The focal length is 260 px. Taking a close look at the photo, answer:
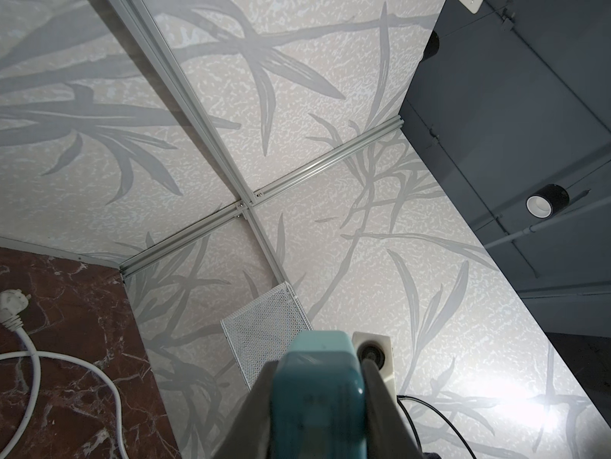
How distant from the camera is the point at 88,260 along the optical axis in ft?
2.044

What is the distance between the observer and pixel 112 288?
25.60 inches

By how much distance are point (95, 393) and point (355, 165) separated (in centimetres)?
80.9

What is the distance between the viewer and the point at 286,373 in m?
0.076

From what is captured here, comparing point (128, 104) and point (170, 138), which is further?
point (170, 138)

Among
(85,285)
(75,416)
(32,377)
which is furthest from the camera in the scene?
(85,285)

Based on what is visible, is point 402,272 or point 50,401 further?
point 402,272

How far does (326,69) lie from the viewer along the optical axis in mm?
539

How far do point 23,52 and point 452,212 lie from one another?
932mm

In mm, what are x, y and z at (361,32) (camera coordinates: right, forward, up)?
(113, 504, 368)

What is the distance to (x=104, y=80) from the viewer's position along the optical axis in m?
0.365

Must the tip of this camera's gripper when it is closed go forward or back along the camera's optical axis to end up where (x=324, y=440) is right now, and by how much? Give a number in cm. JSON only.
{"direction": "back", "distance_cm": 2.2}

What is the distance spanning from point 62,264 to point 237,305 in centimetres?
38.6

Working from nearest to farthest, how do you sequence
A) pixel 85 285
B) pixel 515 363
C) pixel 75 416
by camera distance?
pixel 75 416 < pixel 85 285 < pixel 515 363

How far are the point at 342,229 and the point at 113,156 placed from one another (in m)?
0.569

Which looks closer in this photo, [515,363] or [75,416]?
[75,416]

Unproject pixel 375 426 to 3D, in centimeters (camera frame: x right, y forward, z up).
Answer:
(1.9, 6.6, -4.8)

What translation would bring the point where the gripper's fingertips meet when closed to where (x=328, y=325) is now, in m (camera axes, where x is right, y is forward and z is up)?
(0.063, 0.628, -0.202)

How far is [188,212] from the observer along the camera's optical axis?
2.391 ft

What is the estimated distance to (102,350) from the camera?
0.537 m

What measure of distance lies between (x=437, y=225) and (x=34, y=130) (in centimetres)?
89.5

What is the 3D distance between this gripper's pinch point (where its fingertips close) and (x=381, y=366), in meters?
0.117

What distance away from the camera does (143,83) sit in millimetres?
392

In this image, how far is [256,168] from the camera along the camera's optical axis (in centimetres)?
71.4

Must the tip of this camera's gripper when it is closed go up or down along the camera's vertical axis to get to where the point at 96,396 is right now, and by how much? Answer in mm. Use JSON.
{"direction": "down", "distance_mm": 228}

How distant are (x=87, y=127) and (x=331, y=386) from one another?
50.9 cm

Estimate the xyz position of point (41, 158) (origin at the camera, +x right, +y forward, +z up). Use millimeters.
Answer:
(-398, 411, 101)
